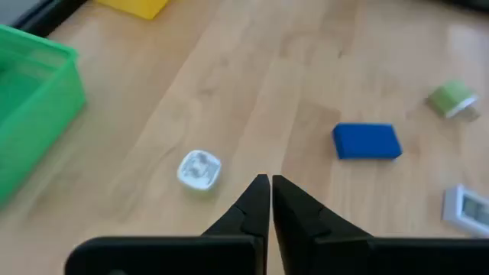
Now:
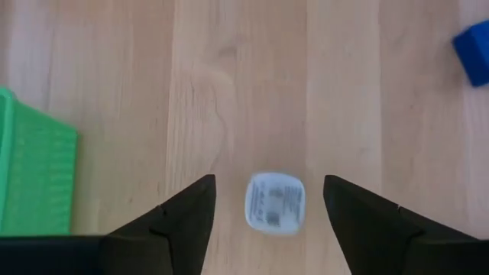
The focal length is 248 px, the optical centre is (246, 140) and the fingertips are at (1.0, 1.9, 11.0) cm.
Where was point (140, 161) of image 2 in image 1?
[119, 132]
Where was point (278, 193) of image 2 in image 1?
[205, 161]
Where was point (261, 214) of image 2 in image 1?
[189, 170]
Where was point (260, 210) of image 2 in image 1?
[189, 168]
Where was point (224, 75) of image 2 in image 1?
[198, 103]
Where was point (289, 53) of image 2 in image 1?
[241, 106]
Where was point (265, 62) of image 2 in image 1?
[225, 105]
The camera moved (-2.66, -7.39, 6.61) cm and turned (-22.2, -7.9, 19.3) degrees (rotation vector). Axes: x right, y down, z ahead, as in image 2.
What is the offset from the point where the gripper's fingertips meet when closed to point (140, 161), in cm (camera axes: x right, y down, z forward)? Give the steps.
Match in image 1: (119, 132)
Lens distortion: small
Corrected for the turn = (119, 132) rotated by (22.2, 7.9, -19.3) degrees = (142, 74)
Parallax in y = 74 - 161 = -87 px
Pixels from centre = 74 - 140 = -66 px
Depth = (focal length × move down - pixels from centre × move ahead) / parallax = (248 × (-7.39) - (-66) × 6.61) / (-87) = (-1832.72 - (-436.26)) / (-87) = -1396.46 / (-87) = 16.1 cm
Right of the camera = (x - centre x) × depth / focal length = (140 - 246) × 16.1 / 248 = -6.9 cm
Down from the camera = (y - centre y) × depth / focal length = (161 - 140) × 16.1 / 248 = 1.4 cm
From the fingertips = (right, down, depth) - fingertips = (-6.9, 1.4, 16.1) - (1.0, 1.9, 11.0) = (-7.9, -0.5, 5.1) cm
Between the fingers? no
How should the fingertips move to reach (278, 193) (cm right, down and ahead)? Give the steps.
Match in image 1: (205, 161)
Lens distortion: small
Corrected for the turn = (205, 161) rotated by (22.2, 7.9, -19.3) degrees = (231, 72)
Parallax in y = 72 - 193 = -121 px
Pixels from centre = 72 - 140 = -68 px
Depth = (focal length × move down - pixels from centre × move ahead) / parallax = (248 × (-7.39) - (-68) × 6.61) / (-121) = (-1832.72 - (-449.48)) / (-121) = -1383.24 / (-121) = 11.4 cm
Right of the camera = (x - centre x) × depth / focal length = (278 - 246) × 11.4 / 248 = 1.5 cm
Down from the camera = (y - centre y) × depth / focal length = (193 - 140) × 11.4 / 248 = 2.4 cm
From the fingertips = (right, down, depth) - fingertips = (1.5, 2.4, 11.4) - (1.0, 1.9, 11.0) = (0.5, 0.5, 0.4) cm
Between the fingers? yes
